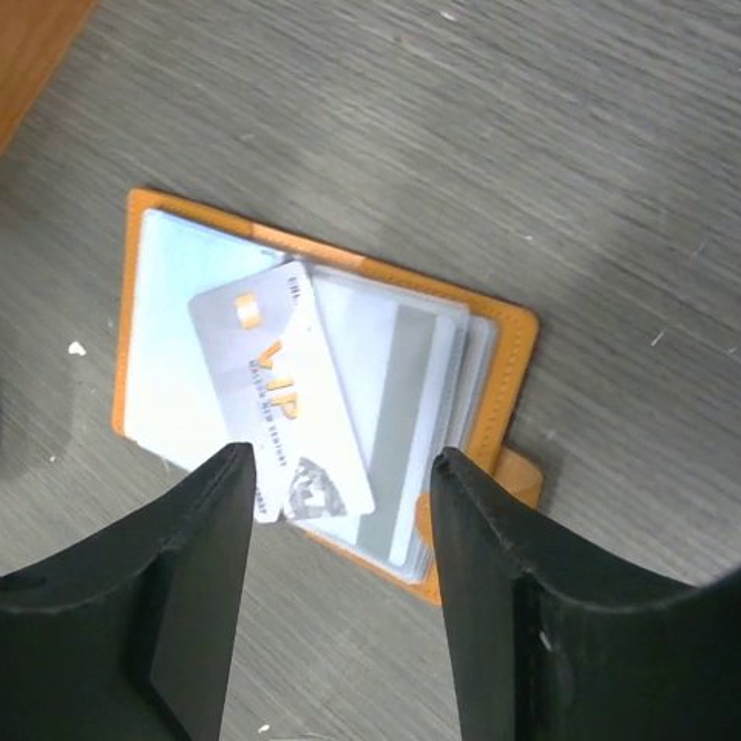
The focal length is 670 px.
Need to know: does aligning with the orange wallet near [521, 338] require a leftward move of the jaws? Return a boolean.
False
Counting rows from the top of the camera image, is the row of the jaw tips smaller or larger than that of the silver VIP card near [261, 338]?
Larger
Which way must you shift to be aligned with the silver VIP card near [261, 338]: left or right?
left
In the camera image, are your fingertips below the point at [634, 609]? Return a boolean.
False
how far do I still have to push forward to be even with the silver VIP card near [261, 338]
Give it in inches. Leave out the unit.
2.9
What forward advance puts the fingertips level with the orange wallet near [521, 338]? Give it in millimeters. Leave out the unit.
46
